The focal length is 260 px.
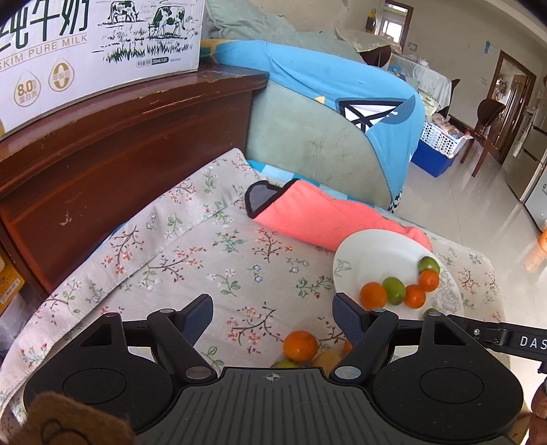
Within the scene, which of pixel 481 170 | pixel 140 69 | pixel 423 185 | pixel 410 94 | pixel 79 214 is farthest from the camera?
pixel 481 170

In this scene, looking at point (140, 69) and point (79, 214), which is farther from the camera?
point (140, 69)

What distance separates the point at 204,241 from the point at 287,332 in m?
0.15

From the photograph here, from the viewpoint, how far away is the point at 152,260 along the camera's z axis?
27.9 centimetres

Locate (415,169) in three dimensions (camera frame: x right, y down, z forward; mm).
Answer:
(971, -466, 1527)

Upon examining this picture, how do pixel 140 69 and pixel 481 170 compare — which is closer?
pixel 140 69

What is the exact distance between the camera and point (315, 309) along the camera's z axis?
0.27 meters

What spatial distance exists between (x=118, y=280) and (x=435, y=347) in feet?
0.92

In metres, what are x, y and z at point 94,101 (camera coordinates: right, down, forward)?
(-0.184, -0.139, 0.186)

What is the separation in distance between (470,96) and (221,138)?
4.68 m

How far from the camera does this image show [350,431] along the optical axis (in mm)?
39

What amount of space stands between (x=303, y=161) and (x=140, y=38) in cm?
36.5

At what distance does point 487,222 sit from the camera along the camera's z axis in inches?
49.78

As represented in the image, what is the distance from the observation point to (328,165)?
46.4 cm

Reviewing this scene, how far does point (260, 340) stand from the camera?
23.1 centimetres

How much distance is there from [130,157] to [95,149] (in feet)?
0.17

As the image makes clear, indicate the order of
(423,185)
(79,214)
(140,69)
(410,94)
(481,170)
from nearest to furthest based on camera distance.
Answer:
(79,214), (140,69), (410,94), (423,185), (481,170)

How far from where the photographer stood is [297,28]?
93.9 cm

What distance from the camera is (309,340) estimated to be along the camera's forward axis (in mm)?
213

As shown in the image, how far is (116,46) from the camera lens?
186 mm

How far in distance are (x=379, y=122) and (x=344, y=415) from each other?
0.43m

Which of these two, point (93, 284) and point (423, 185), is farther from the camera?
point (423, 185)

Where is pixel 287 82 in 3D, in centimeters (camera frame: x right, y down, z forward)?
(2.4, -27.8, 40.1)
